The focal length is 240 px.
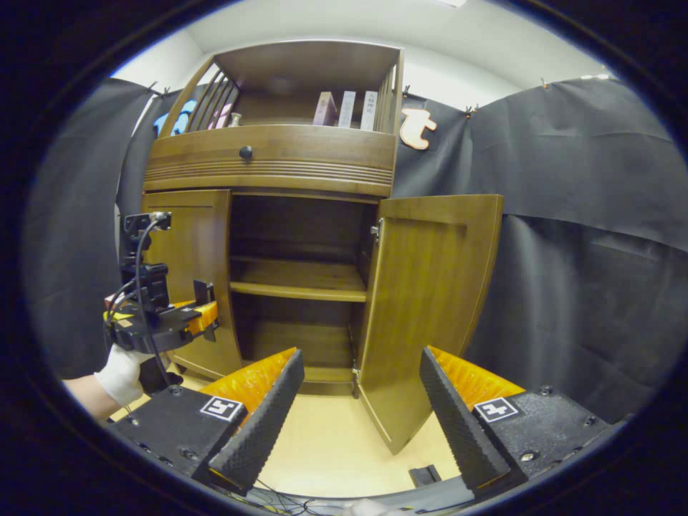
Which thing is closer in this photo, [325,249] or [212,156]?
[212,156]

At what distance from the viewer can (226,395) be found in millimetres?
82

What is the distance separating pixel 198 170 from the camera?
362mm

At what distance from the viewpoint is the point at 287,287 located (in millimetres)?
484

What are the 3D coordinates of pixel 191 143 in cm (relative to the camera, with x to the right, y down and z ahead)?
(-32.9, -27.5, 34.6)

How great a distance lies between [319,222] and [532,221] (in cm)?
77.6

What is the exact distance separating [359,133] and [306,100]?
0.556 meters

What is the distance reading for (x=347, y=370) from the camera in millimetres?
563

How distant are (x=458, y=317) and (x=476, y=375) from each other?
11.5 centimetres

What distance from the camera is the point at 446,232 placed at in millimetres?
231

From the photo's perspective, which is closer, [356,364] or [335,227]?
[356,364]

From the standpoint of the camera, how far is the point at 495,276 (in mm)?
799

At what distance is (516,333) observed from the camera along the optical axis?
24.69 inches

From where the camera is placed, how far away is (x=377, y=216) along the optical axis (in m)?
0.433

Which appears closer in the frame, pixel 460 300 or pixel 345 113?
pixel 460 300

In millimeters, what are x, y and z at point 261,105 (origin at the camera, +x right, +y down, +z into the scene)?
(-341, -679, 668)

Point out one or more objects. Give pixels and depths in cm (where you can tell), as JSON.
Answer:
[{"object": "bare inner shelf", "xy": [300, 283], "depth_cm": 51.9}, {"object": "drawer knob", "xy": [246, 152], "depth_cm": 35.6}, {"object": "shoe cabinet", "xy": [275, 161], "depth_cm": 37.8}, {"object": "pale floor", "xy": [332, 438]}]

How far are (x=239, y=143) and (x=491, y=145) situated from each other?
3.489 ft
